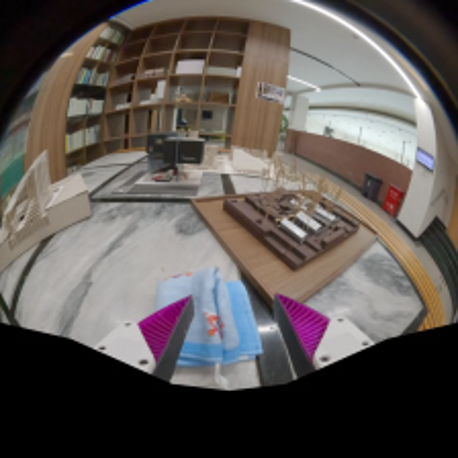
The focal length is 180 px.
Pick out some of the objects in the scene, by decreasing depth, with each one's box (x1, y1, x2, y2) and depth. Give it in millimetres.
1. dark trash bin: [362, 174, 382, 202]; 2846 mm
2. book: [155, 80, 166, 98]; 1876 mm
3. white architectural model: [231, 147, 270, 176]; 1047 mm
4. black monitor: [147, 131, 178, 172]; 710 mm
5. black monitor: [164, 137, 204, 166]; 609 mm
6. brown architectural model: [223, 188, 360, 270]; 419 mm
7. wooden board: [192, 194, 376, 305]; 348 mm

